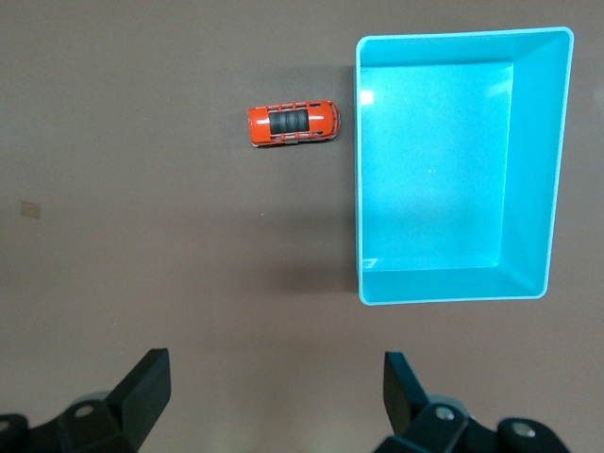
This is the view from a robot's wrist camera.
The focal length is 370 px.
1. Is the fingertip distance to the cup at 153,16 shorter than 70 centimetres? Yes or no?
cup not visible
2. Are my finger tips less than 70 centimetres off from the bus at 293,124? Yes or no?
yes
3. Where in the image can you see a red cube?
no red cube in this image
